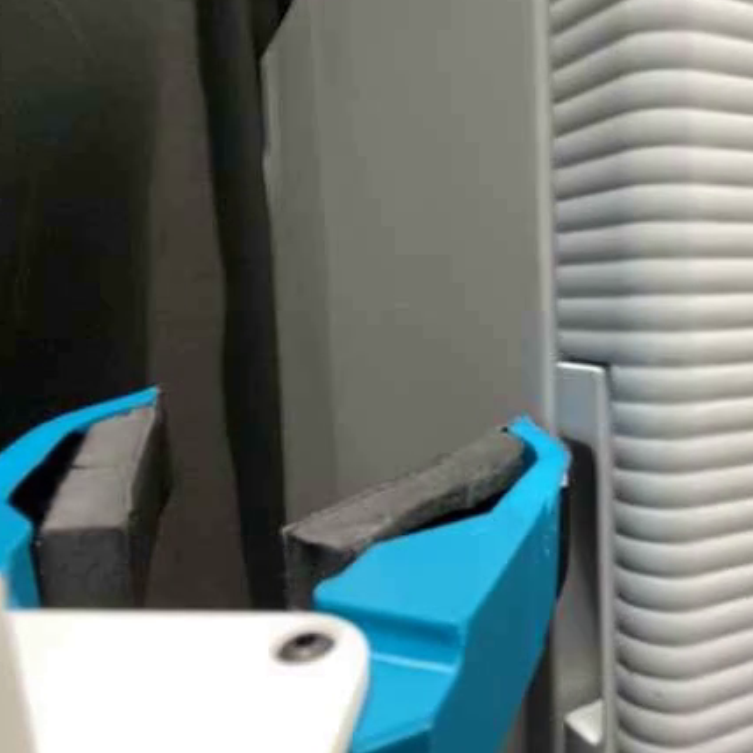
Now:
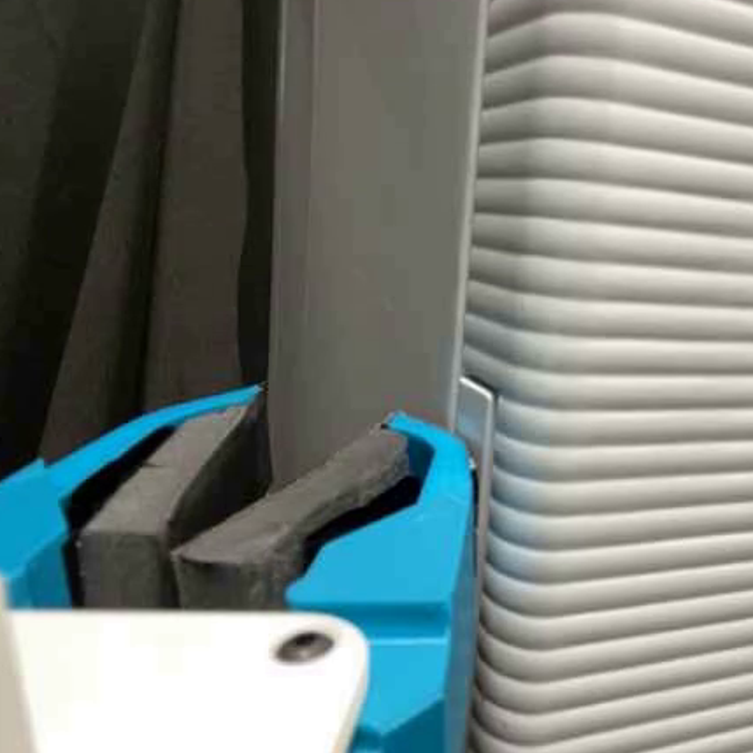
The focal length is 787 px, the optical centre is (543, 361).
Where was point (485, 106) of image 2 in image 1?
[556, 107]
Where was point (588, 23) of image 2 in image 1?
[657, 12]
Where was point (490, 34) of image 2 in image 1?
[554, 40]
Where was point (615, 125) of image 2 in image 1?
[691, 102]
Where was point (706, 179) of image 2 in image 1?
out of view
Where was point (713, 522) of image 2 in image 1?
out of view
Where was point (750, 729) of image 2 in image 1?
out of view
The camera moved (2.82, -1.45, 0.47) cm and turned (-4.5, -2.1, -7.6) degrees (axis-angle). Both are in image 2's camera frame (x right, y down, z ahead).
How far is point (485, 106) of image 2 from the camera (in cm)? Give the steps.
In image 1: (556, 107)
Lens distortion: small
Corrected for the turn = (556, 107) rotated by (4.5, 2.1, 7.6) degrees = (624, 42)
Shift in x = 624 - 485 = 139 px
Pixels from centre = 624 - 543 = 81 px
Depth = (focal length × move right - pixels from centre × move ahead) / shift = (787 × 2.82 - 81 × 0.47) / 139 = (2219.34 - 38.07) / 139 = 2181.27 / 139 = 15.7 cm
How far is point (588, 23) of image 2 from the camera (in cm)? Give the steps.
In image 1: (657, 12)
Lens distortion: small
Corrected for the turn = (657, 12) rotated by (4.5, 2.1, 7.6) degrees = (743, -46)
Shift in x = 743 - 588 = 155 px
Pixels from centre = 743 - 543 = 200 px
Depth = (focal length × move right - pixels from centre × move ahead) / shift = (787 × 2.82 - 200 × 0.47) / 155 = (2219.34 - 94) / 155 = 2125.34 / 155 = 13.7 cm
